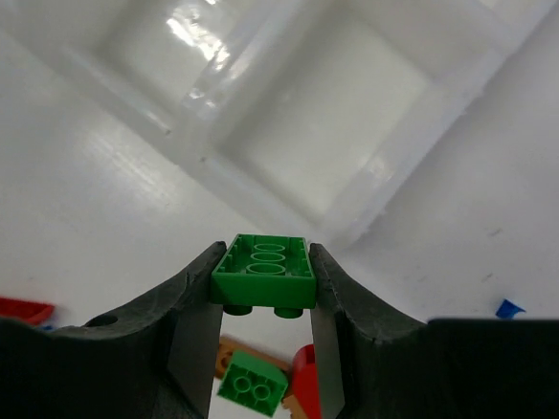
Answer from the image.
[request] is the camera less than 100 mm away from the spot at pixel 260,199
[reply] No
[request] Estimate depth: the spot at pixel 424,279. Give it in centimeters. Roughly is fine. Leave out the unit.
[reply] 30
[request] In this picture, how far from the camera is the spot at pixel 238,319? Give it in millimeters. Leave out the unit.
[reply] 315
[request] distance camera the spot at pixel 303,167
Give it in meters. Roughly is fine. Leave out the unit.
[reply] 0.29
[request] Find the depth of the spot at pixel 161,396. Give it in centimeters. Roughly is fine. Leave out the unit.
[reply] 7
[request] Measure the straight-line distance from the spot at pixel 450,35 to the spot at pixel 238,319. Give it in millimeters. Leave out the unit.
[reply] 256
